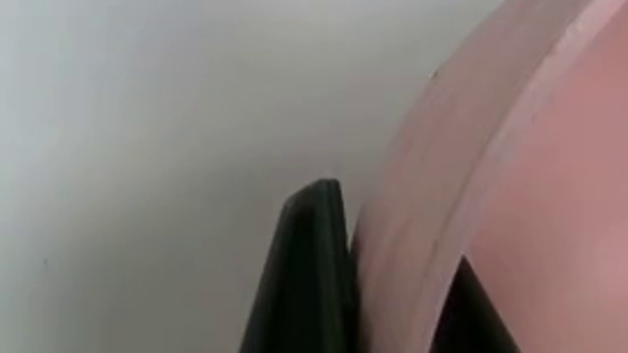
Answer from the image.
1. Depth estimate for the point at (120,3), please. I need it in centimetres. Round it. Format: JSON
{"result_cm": 21}
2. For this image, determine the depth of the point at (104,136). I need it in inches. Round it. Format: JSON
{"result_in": 8}
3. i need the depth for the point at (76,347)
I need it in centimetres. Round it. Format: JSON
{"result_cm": 18}
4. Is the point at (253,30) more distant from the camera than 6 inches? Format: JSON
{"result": true}
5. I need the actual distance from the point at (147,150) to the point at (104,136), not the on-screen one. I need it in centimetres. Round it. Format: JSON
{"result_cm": 1}
